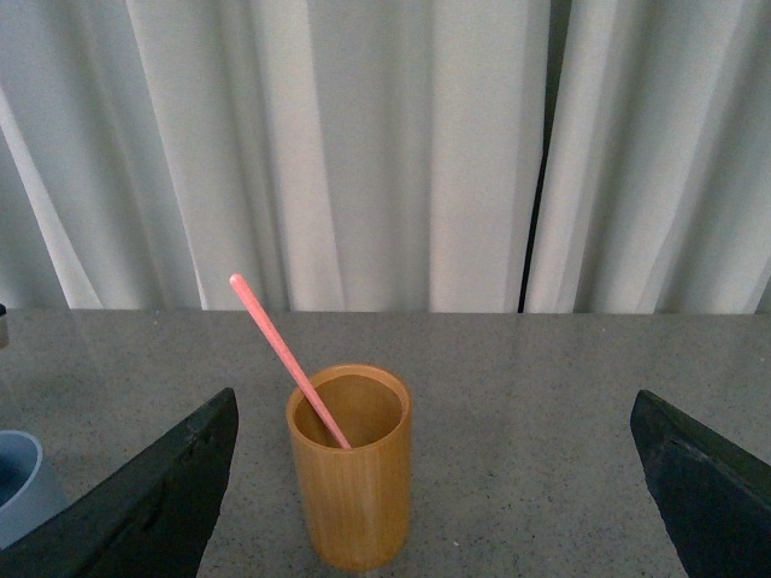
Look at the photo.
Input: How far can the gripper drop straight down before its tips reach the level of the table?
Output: 27.3 cm
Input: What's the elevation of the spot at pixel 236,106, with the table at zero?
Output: 26.0 cm
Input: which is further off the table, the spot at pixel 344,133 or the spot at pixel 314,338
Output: the spot at pixel 344,133
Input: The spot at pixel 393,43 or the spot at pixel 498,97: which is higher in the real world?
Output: the spot at pixel 393,43
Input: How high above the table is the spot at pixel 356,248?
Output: 9.4 cm
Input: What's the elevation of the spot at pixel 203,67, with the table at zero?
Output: 30.3 cm
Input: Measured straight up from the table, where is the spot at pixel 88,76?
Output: 29.4 cm
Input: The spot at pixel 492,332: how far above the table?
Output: 0.0 cm
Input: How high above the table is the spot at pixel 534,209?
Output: 13.2 cm
